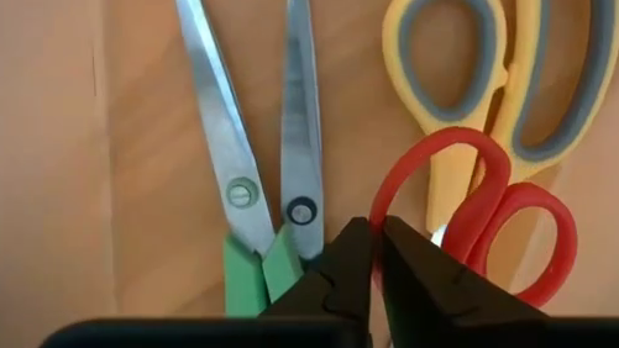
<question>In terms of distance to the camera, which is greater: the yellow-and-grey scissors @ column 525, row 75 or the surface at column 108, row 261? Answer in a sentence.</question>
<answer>I think the surface at column 108, row 261.</answer>
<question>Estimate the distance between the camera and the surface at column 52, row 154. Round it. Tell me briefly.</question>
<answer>Roughly 16 centimeters.</answer>
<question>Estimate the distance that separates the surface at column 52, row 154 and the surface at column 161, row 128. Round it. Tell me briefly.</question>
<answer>roughly 4 centimeters</answer>
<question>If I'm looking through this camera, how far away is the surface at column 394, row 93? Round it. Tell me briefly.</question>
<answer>14 centimeters.</answer>
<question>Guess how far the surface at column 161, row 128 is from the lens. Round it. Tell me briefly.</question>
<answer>15 centimeters or so.</answer>
